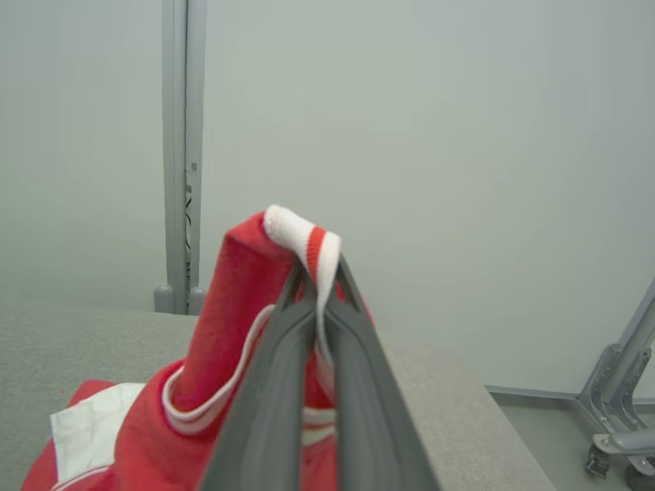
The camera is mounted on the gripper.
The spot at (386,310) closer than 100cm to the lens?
Yes.
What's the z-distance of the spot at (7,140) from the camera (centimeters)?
About 55.5cm.
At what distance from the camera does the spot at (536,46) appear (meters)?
About 0.541m.
